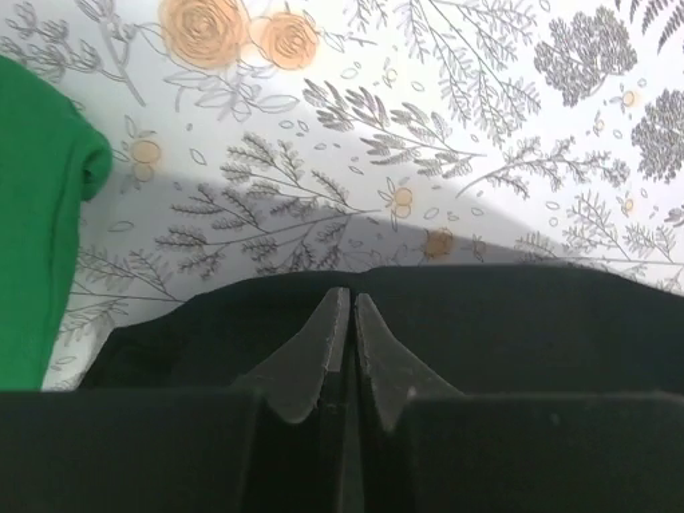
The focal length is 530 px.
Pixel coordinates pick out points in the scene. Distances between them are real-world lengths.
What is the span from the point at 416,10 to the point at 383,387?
241 millimetres

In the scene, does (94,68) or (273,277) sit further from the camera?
(273,277)

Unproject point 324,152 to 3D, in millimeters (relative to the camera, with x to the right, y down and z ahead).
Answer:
(-9, -55, 277)

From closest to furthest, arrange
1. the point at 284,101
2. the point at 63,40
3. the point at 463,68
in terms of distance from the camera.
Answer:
1. the point at 63,40
2. the point at 284,101
3. the point at 463,68

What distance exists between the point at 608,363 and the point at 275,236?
0.257 meters

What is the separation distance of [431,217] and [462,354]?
0.290 ft

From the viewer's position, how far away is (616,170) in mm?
339

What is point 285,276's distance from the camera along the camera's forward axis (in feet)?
0.954

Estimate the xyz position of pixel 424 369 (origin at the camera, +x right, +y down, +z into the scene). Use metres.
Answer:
(0.014, 0.019, 0.091)

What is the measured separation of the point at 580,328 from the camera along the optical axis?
35.8cm

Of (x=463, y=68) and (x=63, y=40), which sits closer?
(x=63, y=40)

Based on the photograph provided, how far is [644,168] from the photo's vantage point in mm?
346

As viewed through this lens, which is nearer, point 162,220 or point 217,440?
point 217,440

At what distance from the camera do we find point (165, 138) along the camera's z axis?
252mm

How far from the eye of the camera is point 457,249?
1.054 ft

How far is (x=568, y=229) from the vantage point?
34.2 centimetres

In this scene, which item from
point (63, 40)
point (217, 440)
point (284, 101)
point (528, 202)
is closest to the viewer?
point (217, 440)

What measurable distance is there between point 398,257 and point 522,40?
0.143 metres

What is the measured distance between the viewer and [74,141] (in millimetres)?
210

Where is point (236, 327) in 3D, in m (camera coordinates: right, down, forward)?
(-0.056, 0.037, 0.280)

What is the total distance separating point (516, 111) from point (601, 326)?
0.168m

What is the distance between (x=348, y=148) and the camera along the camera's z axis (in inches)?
11.05
